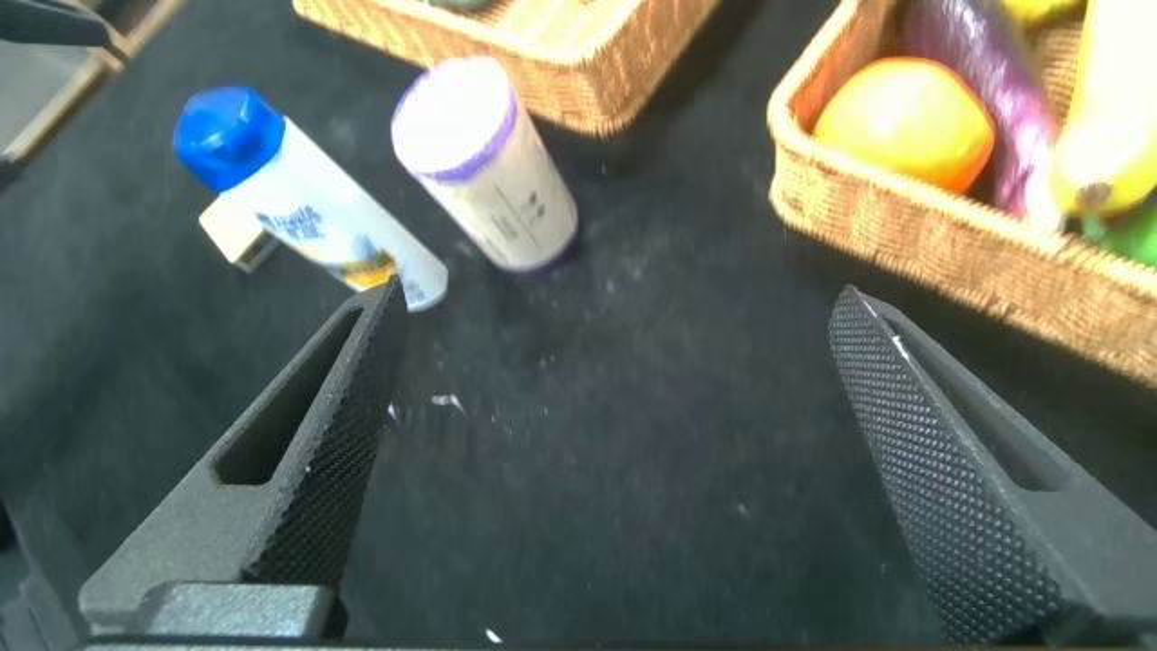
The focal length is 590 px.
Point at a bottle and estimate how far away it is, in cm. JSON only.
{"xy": [243, 147], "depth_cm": 24.3}
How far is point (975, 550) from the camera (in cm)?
7.9
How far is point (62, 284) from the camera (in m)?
0.507
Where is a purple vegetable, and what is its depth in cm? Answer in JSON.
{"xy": [962, 33], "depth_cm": 28.1}
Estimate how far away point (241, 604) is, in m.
0.063
